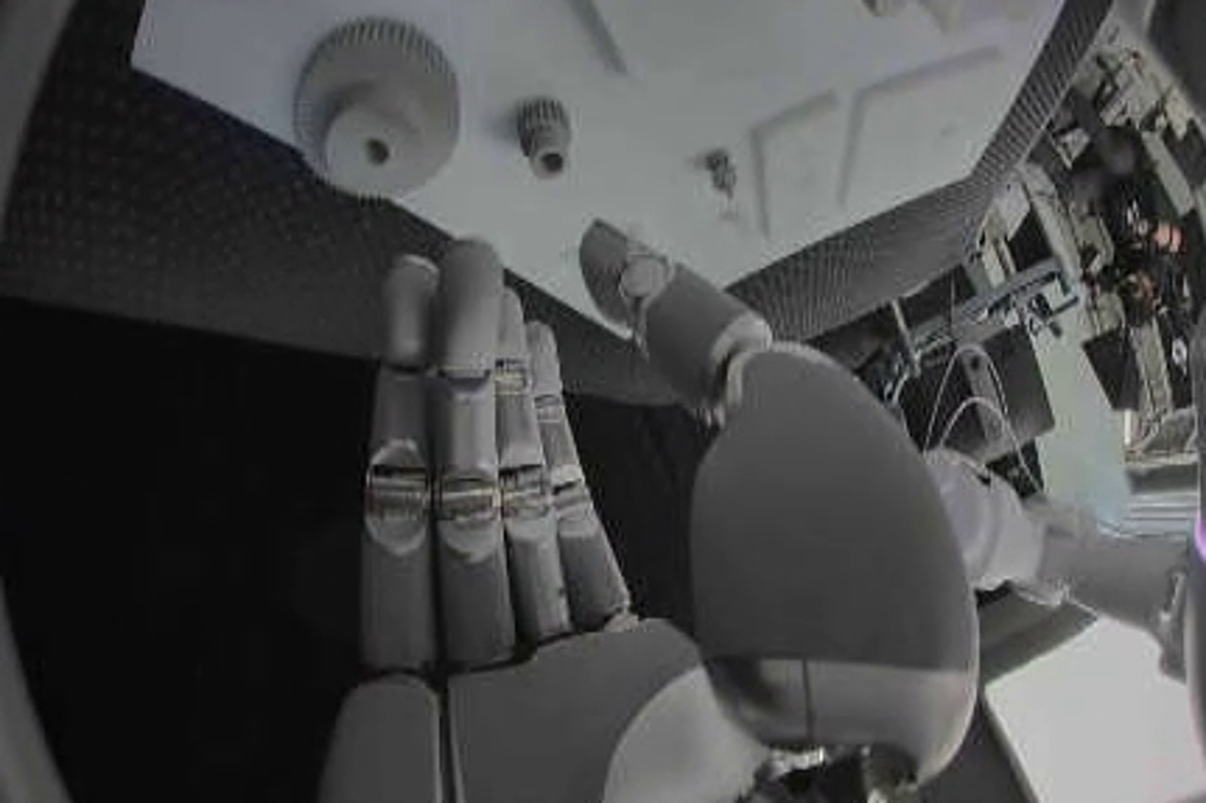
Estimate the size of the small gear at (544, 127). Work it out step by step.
Real span: about 2.8 cm
Endpoints: (544, 99), (544, 177)
Span in pixels = 177 - 99 = 78 px
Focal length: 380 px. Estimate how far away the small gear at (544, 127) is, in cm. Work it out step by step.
Distance from the camera = focal length * real span / span in pixels = 380 * 2.8 / 78 = 13.6 cm
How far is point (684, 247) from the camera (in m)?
0.267
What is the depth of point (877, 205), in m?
0.274
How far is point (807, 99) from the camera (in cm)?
16.1
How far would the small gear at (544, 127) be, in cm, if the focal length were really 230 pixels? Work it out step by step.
Distance from the camera = focal length * real span / span in pixels = 230 * 2.8 / 78 = 8.3 cm
